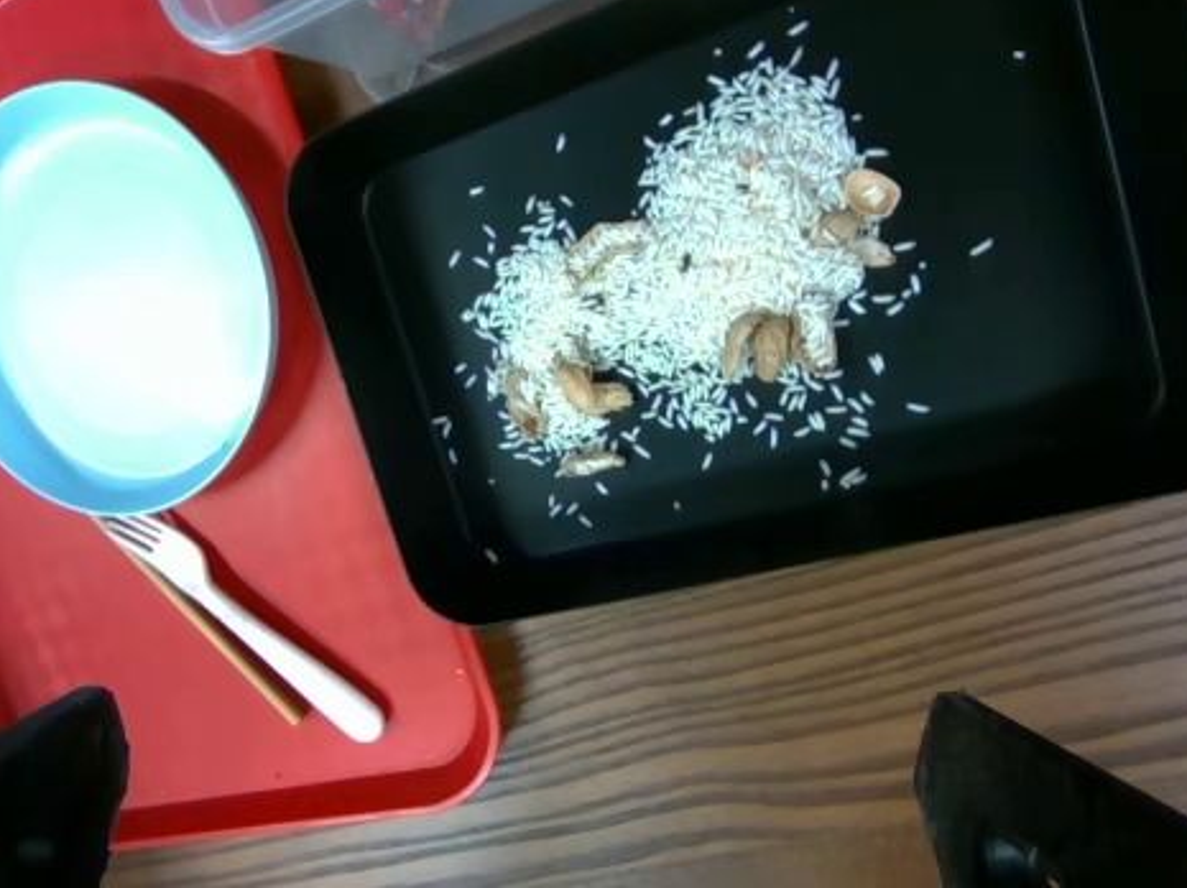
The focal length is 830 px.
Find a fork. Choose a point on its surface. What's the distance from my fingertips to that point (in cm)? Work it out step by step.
Where the fingertips would meet: at (518, 730), depth ≈ 9.5 cm
Fork: at (139, 532), depth ≈ 38.7 cm
Ahead = object depth - fingertip depth = 38.7 - 9.5 = 29.2 cm
Right of the fingertips ≈ -17.9 cm
Down from the fingertips ≈ 1.5 cm
Total distance = √(ahead² + right² + down²) = √(29.2² + (-17.9)² + 1.5²) = 34.3 cm
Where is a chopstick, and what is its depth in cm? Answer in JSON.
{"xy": [202, 621], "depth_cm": 38.5}
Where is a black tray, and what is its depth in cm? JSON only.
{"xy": [1075, 343], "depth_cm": 26.5}
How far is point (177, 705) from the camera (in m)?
0.408
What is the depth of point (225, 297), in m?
0.350
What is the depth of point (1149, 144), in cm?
23.9
